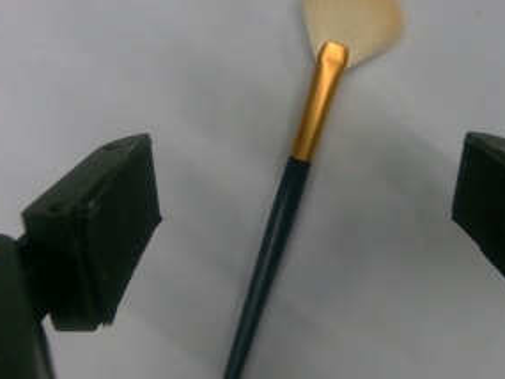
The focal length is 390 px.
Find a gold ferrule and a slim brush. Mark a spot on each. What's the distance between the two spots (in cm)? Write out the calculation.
Gold ferrule: pixel (334, 52), depth ≈ 11.2 cm
Slim brush: pixel (351, 11), depth ≈ 11.0 cm
Difference across the image ≈ 1.2 cm
Depth difference = 11.2 - 11.0 = 0.2 cm
Total distance = √(difference across the image² + depth difference²) = √(1.2² + 0.2²) = 1.2 cm
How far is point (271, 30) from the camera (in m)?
0.118
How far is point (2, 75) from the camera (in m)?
0.130
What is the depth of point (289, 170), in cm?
12.1
